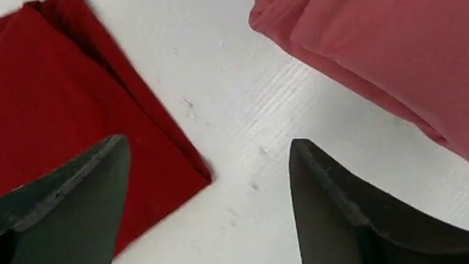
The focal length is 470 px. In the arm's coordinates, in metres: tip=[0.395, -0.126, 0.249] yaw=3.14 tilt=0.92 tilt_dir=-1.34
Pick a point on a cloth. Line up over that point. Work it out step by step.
Cloth: at (454, 1)
Where the gripper would land: (301, 113)
Offset right in the picture ~ 0.108 m
Offset up in the picture ~ 0.080 m
Picture right, in the arm's axes = (cos(yaw), sin(yaw)) = (cos(3.14), sin(3.14)) = (-1.000, 0.002)
Picture up, in the arm's axes = (-sin(yaw), cos(yaw)) = (-0.002, -1.000)
Move = offset right * picture right + offset up * picture up = 0.108 * (-1.000, 0.002) + 0.080 * (-0.002, -1.000) = (-0.108, -0.080) m
Goal = tip + move = (0.395, -0.126) + (-0.108, -0.080) = (0.287, -0.206) m
Distance to move = sqrt((-0.108)**2 + (-0.080)**2) = 0.134 m
Lined up already (within 0.02 m)? 0.134 >= 0.02, so no
